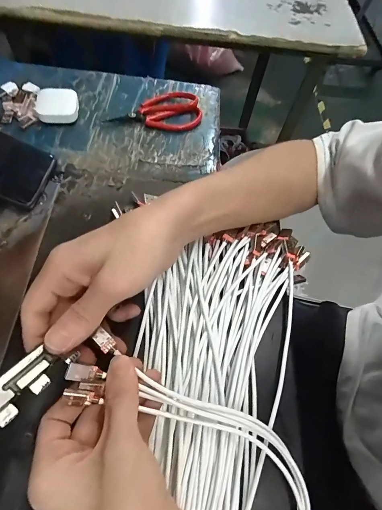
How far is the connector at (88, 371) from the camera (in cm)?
21.8
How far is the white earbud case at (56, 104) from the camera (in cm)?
39.0
